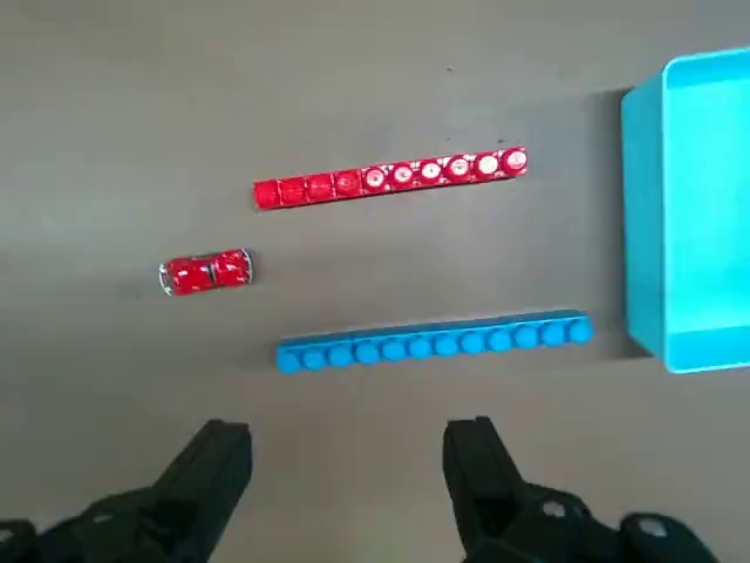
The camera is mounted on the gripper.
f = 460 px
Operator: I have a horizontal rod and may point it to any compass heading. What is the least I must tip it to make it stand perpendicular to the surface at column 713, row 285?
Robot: 89 degrees
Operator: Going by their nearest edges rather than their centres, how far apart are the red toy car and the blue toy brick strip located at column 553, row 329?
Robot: 83 mm
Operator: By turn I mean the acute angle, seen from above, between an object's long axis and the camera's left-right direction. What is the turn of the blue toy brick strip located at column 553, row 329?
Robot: 6 degrees
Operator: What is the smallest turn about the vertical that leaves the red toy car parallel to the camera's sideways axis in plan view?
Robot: 8 degrees
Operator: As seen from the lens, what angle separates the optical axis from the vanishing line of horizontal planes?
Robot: 80 degrees
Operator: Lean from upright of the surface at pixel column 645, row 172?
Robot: 2 degrees
